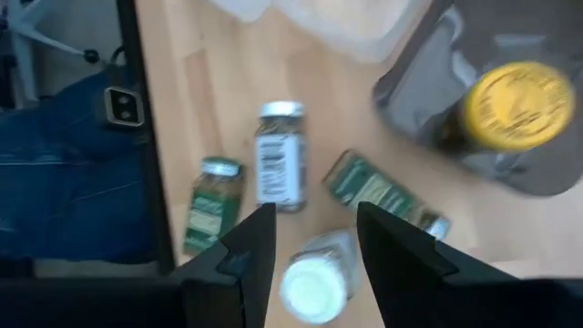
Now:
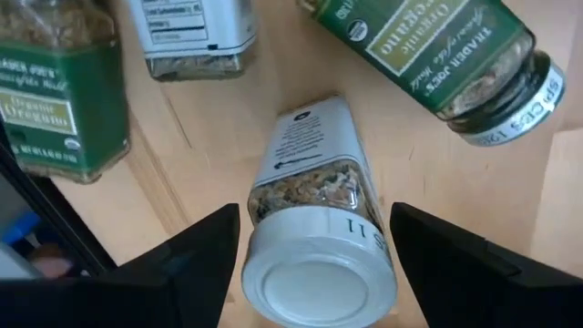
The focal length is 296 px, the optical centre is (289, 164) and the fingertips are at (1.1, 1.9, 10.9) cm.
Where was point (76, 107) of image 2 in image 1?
[222, 221]
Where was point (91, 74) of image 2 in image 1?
[230, 208]
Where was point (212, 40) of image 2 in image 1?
[287, 197]
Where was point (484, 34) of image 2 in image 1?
[400, 200]
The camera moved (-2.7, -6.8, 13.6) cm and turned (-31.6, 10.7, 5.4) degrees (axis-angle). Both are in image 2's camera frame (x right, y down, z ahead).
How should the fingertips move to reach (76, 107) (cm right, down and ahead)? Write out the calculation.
Match in image 1: (222, 221)
Lens distortion: small
Corrected for the turn = (222, 221) rotated by (31.6, -10.7, -5.4) degrees = (153, 60)
Parallax in x = 153 - 76 = 77 px
Pixels from centre = 153 - 289 = -136 px
Depth = (focal length · move right - pixels from centre · move ahead) / parallax = (296 · (-2.7) - (-136) · 13.6) / 77 = (-799.2 - (-1849.6)) / 77 = 1050.4 / 77 = 13.6 cm
Right of the camera = (x - centre x) · depth / focal length = (76 - 289) · 13.6 / 296 = -9.8 cm
Down from the camera = (y - centre y) · depth / focal length = (107 - 164) · 13.6 / 296 = -2.6 cm
From the fingertips = (right, down, depth) - fingertips = (-9.8, -2.6, 13.6) - (1.1, 1.9, 10.9) = (-10.9, -4.5, 2.7) cm
If I closed now, would that point be between the fingertips? no
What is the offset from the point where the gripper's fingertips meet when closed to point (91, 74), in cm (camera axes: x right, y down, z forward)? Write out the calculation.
Match in image 1: (230, 208)
Lens distortion: small
Corrected for the turn = (230, 208) rotated by (31.6, -10.7, -5.4) degrees = (158, 44)
Parallax in x = 158 - 91 = 67 px
Pixels from centre = 158 - 289 = -131 px
Depth = (focal length · move right - pixels from centre · move ahead) / parallax = (296 · (-2.7) - (-131) · 13.6) / 67 = (-799.2 - (-1781.6)) / 67 = 982.4 / 67 = 14.7 cm
Right of the camera = (x - centre x) · depth / focal length = (91 - 289) · 14.7 / 296 = -9.8 cm
Down from the camera = (y - centre y) · depth / focal length = (74 - 164) · 14.7 / 296 = -4.5 cm
From the fingertips = (right, down, depth) - fingertips = (-9.8, -4.5, 14.7) - (1.1, 1.9, 10.9) = (-10.9, -6.4, 3.8) cm
If I closed now, would that point be between the fingertips? no
